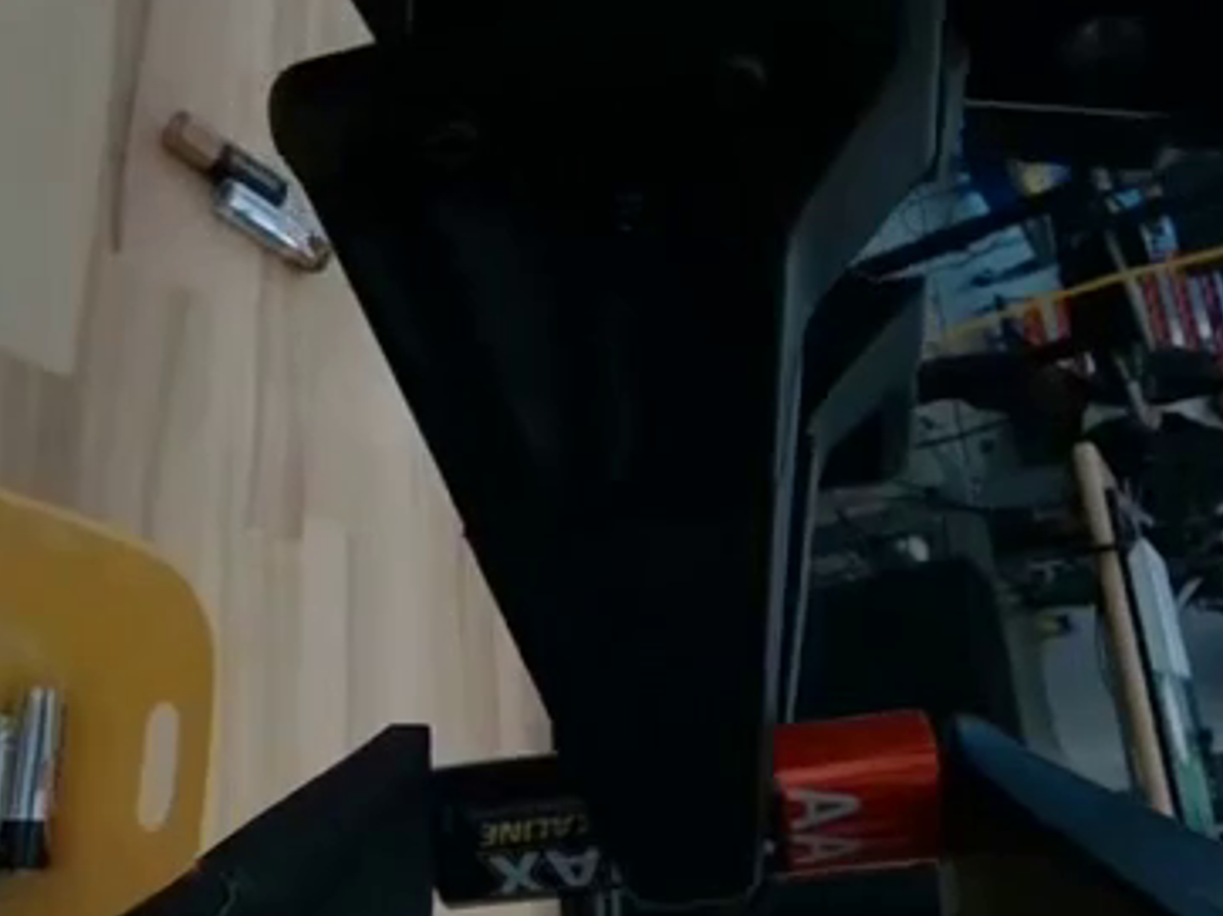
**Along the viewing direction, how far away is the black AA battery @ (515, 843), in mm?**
97 millimetres.

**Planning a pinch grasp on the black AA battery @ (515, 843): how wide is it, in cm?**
1.4 centimetres.

